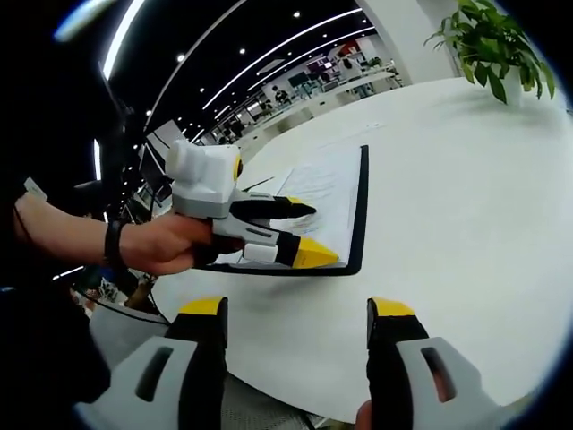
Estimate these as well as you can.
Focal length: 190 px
farther from camera: the spot at pixel (244, 184) or the spot at pixel (248, 109)? Use a full sentence.
Measured from the camera, the farther of the spot at pixel (244, 184) and the spot at pixel (248, 109) is the spot at pixel (248, 109).

Measure how far the folder at pixel (363, 198) and the spot at pixel (347, 255) are from each other. In centimetres, please. A rough figure will do. Use a full sentence.
The distance separating the folder at pixel (363, 198) and the spot at pixel (347, 255) is roughly 10 centimetres.

Let me know the depth of the folder at pixel (363, 198). In centimetres, please. A rough figure will do. Use a full sentence.
Measured from the camera, the folder at pixel (363, 198) is 26 centimetres away.

At what distance from the camera does the spot at pixel (240, 97) appear (centimetres)? A rough figure will do. Use a full sentence.
The photo places the spot at pixel (240, 97) at a depth of 475 centimetres.

How far off is the spot at pixel (218, 198) from whoever took this picture (centimetres)? A rough figure will do. Use a full sentence.
The distance between the lens and the spot at pixel (218, 198) is 16 centimetres.

